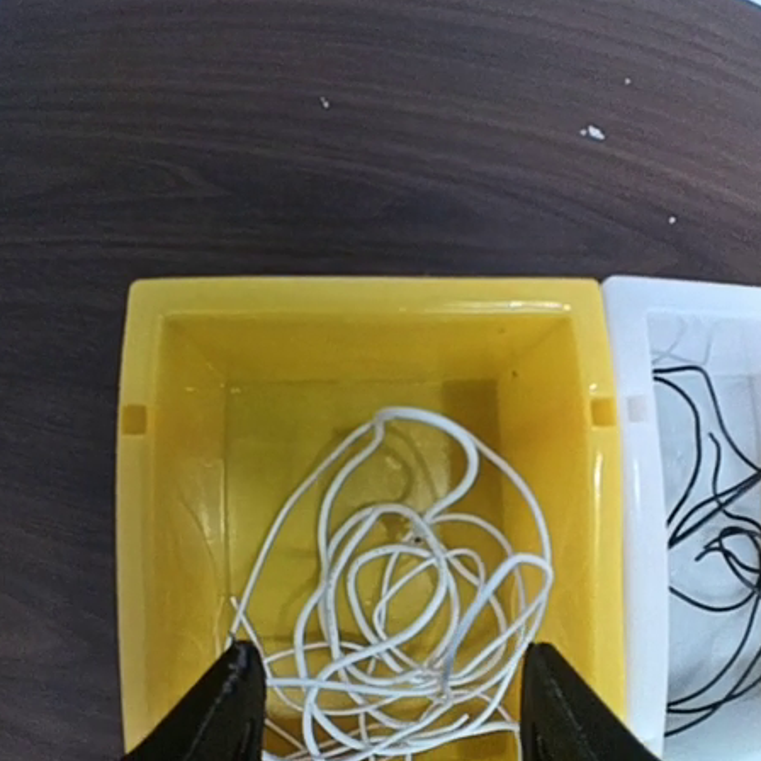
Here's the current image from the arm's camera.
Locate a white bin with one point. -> <634, 546>
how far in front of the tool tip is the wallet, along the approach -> Not in frame
